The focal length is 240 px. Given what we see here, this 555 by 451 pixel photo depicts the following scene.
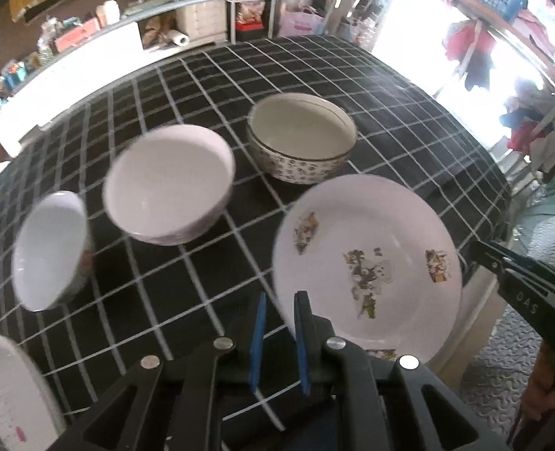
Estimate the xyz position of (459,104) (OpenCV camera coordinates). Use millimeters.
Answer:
(752, -511, 683)

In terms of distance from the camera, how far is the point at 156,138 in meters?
0.185

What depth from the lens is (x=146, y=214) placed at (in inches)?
7.26

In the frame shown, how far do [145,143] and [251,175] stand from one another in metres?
0.112

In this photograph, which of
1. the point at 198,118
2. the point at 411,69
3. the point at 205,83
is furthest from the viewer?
the point at 411,69

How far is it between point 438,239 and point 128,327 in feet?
0.939

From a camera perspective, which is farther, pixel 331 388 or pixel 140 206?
pixel 140 206

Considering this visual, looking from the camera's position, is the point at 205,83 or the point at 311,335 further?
the point at 205,83

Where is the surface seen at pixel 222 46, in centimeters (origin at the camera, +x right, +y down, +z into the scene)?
(-11.7, -38.4, 39.7)

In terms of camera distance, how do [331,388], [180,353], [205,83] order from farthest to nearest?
[205,83] > [180,353] > [331,388]

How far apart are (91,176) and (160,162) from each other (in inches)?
5.26

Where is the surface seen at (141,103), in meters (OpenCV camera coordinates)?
(-0.213, -0.193, 0.296)

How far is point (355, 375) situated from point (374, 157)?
0.269 metres

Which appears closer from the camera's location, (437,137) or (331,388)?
(331,388)

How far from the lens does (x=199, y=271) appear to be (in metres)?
0.193

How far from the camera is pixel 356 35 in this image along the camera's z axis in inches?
55.70

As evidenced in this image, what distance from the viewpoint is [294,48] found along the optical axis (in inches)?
16.24

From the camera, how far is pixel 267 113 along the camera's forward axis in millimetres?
206

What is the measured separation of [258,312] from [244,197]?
0.150 metres

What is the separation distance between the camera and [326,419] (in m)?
0.144

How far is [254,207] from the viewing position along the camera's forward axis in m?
0.225

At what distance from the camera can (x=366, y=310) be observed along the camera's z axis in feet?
0.594

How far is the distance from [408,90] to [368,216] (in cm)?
38.1
